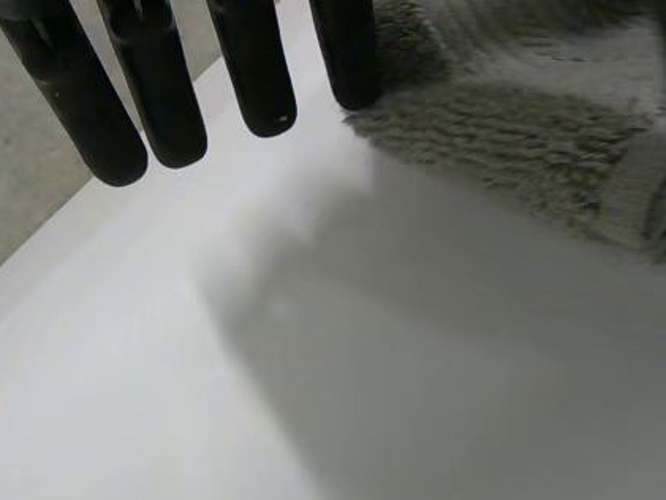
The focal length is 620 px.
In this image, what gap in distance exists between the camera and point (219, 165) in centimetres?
31.6

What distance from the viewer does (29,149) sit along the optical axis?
0.506m

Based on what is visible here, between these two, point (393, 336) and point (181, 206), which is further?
point (181, 206)

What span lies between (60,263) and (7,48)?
0.204 metres

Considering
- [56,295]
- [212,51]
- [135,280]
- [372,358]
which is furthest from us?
[212,51]

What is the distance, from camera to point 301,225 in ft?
0.696

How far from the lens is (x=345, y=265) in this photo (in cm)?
17.8

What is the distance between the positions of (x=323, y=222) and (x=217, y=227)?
0.072 m

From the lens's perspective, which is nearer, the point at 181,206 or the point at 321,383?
the point at 321,383

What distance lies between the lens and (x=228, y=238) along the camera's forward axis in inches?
9.63

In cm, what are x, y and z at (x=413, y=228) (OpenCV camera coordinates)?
(2.2, -0.6, 17.0)

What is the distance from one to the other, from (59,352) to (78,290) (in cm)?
5.2

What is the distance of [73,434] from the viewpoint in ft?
0.707

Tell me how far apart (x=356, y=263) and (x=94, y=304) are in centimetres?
17.0

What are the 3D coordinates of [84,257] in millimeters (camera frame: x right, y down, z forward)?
(-146, 4, 362)

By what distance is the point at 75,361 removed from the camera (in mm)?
260

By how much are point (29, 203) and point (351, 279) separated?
0.439 m

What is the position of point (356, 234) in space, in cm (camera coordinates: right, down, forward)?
(0.7, -0.4, 18.6)

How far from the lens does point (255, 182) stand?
26.7 cm

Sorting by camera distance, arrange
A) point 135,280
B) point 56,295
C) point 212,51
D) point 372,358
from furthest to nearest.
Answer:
point 212,51
point 56,295
point 135,280
point 372,358

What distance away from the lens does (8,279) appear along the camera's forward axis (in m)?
0.465

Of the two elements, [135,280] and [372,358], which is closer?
[372,358]

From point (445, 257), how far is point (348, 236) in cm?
4.1
